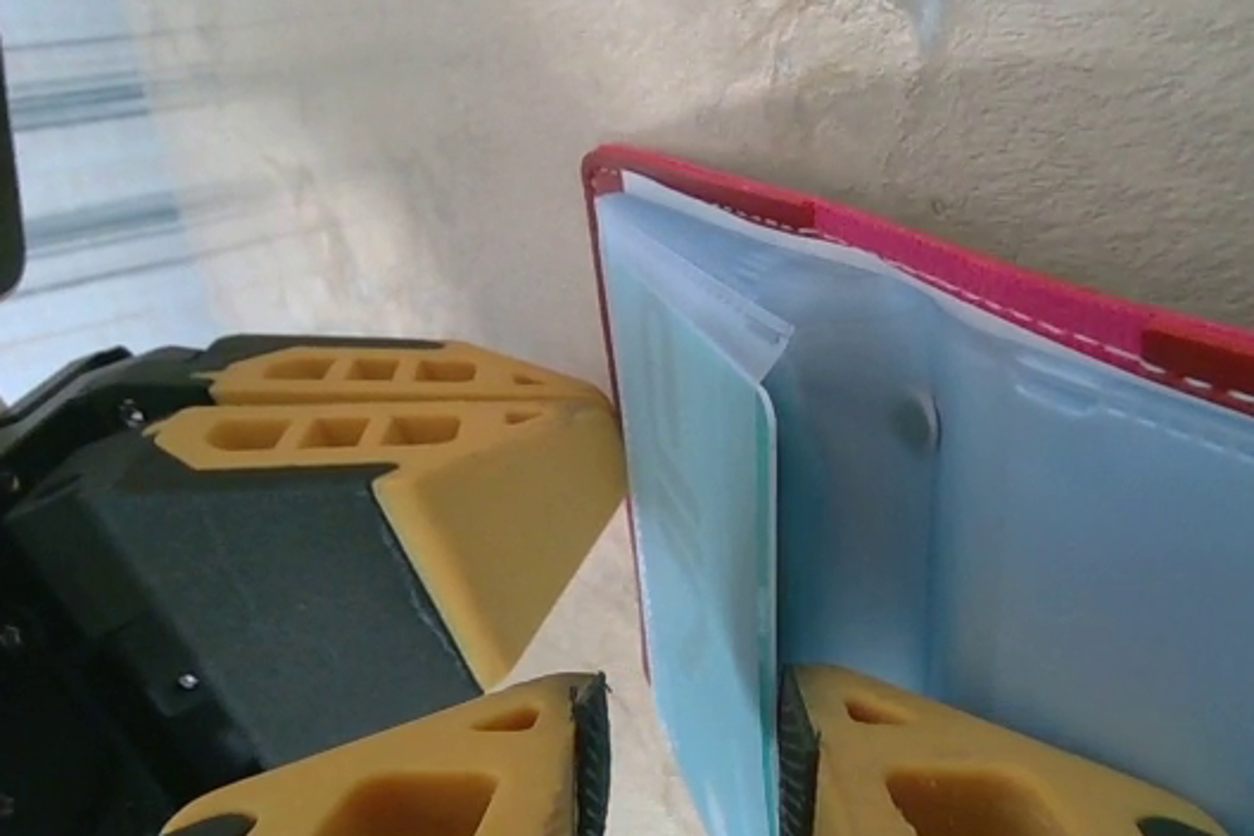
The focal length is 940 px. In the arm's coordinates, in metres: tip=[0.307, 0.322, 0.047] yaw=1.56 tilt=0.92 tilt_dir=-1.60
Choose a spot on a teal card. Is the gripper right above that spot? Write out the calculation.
Teal card: pixel (706, 499)
Going straight down, the gripper lands at: (763, 672)
Offset right in the picture ≈ -0.017 m
Offset up in the picture ≈ 0.011 m
Picture right, in the arm's axes = (cos(yaw), sin(yaw)) = (cos(1.56), sin(1.56)) = (0.011, 1.000)
Picture up, in the arm's axes = (-sin(yaw), cos(yaw)) = (-1.000, 0.011)
Move = offset right × picture right + offset up × picture up = -0.017 × (0.011, 1.000) + 0.011 × (-1.000, 0.011) = (-0.011, -0.017) m
Goal = tip + move = (0.307, 0.322) + (-0.011, -0.017) = (0.296, 0.305) m
Distance to move = √((-0.011)² + (-0.017)²) = 0.02025 m
Lined up (within 0.02 m)? 0.02025 ≥ 0.02, so no
